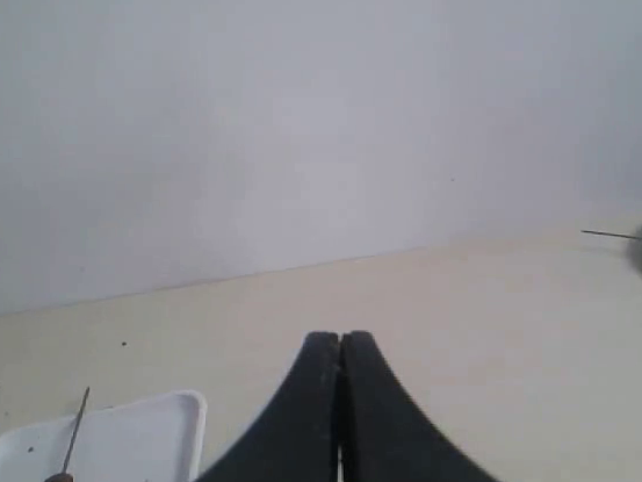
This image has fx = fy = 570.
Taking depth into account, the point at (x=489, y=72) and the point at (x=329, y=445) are 0.550 metres apart.
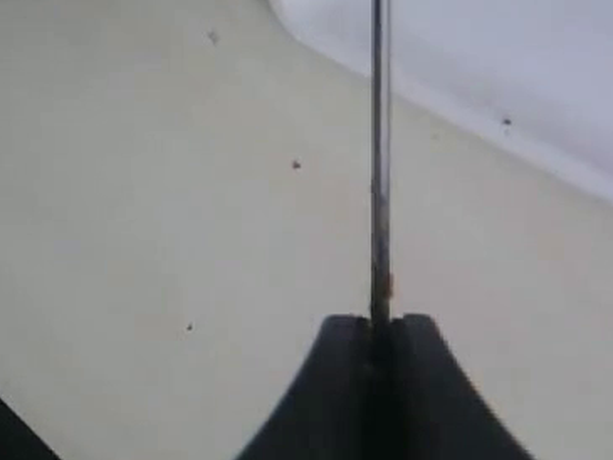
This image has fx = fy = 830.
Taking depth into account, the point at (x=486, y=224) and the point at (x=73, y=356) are 0.181 metres apart.
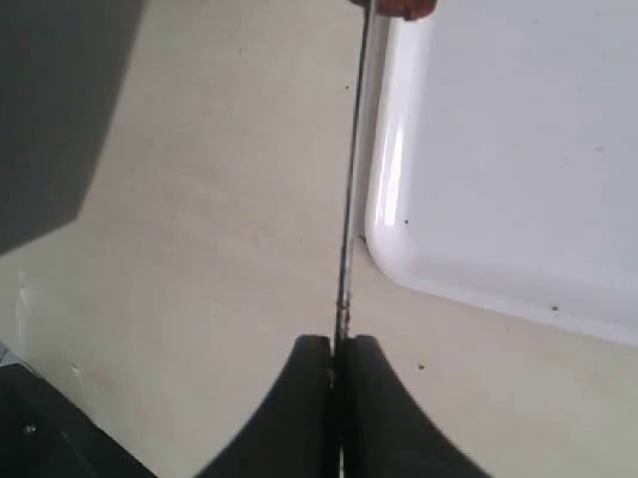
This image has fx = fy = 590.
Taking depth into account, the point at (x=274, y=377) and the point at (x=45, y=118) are 0.307 metres apart.
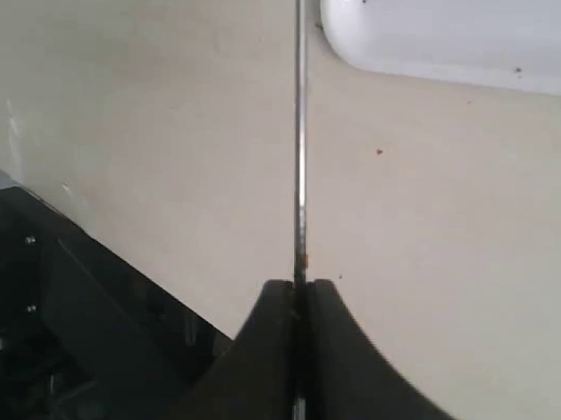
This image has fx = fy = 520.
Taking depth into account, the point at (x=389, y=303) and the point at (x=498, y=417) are 0.072 metres apart.
